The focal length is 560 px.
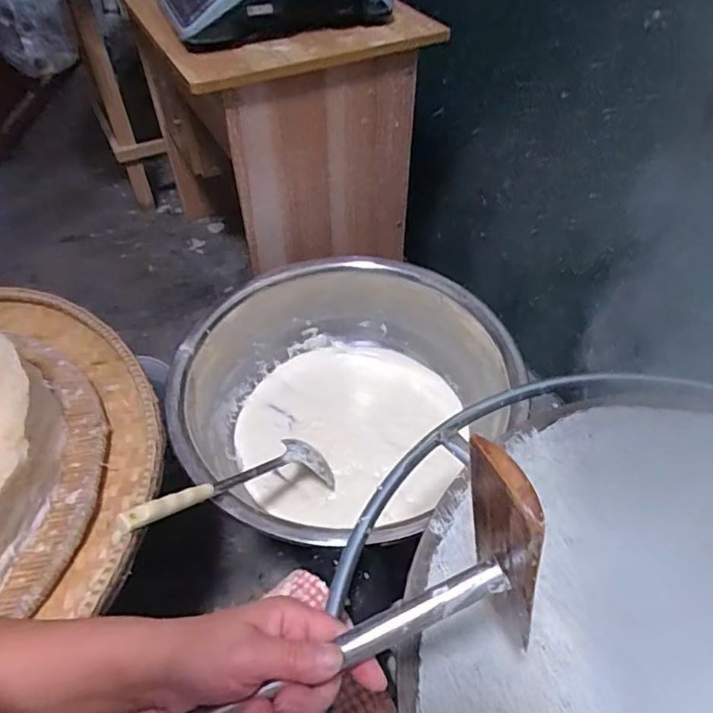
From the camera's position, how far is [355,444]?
38.18 inches

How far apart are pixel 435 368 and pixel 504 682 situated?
66.2cm

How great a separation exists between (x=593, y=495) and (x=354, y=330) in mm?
621

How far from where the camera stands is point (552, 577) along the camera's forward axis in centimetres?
49.3

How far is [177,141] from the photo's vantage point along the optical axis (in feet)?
5.210

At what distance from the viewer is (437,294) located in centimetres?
100.3

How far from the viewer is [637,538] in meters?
0.521

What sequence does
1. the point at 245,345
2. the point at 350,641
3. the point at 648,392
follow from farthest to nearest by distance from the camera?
the point at 245,345 → the point at 648,392 → the point at 350,641

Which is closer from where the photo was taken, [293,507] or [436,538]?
[436,538]

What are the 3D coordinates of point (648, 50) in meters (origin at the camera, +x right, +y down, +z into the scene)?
(0.416, -0.436, 0.792)

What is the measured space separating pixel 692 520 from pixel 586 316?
714 mm

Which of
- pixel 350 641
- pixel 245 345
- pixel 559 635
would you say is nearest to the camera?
pixel 350 641

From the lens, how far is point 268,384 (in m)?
1.063

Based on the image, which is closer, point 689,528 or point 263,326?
point 689,528

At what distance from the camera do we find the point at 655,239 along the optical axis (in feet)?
3.305

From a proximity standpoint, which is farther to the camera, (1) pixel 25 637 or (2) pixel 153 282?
(2) pixel 153 282

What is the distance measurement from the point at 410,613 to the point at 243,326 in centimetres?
74.8

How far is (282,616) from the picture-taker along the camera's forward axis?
33.3 cm

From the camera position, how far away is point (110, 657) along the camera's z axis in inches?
12.69

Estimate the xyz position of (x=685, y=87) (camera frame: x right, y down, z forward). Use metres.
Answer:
(0.487, -0.398, 0.824)

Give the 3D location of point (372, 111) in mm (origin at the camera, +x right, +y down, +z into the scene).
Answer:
(26, -402, 912)

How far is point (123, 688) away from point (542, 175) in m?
1.059

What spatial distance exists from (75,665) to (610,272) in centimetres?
107.8
